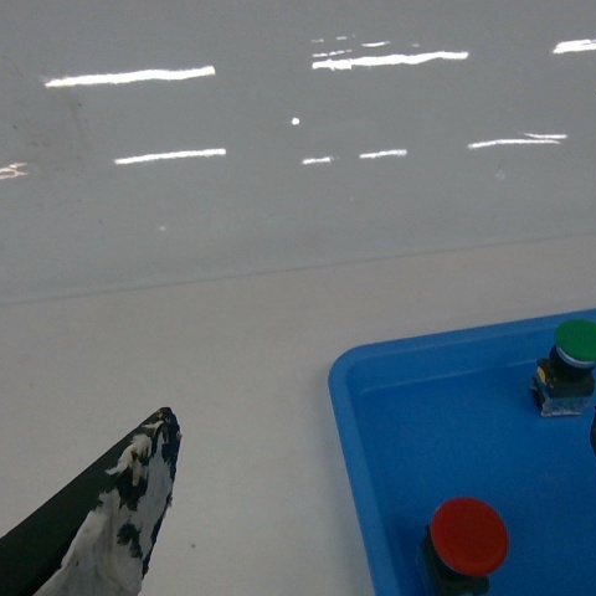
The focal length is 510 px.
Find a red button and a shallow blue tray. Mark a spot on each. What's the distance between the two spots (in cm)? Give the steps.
Red button: pixel (468, 533), depth ≈ 25.1 cm
Shallow blue tray: pixel (438, 419), depth ≈ 38.8 cm
Difference across the image ≈ 3.0 cm
Depth difference = 38.8 − 25.1 = 13.7 cm
Total distance = √(difference across the image² + depth difference²) = √(3.0² + 13.7²) = 14.0 cm
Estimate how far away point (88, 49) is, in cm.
42.9
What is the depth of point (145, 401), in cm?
40.7
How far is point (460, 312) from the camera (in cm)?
48.3
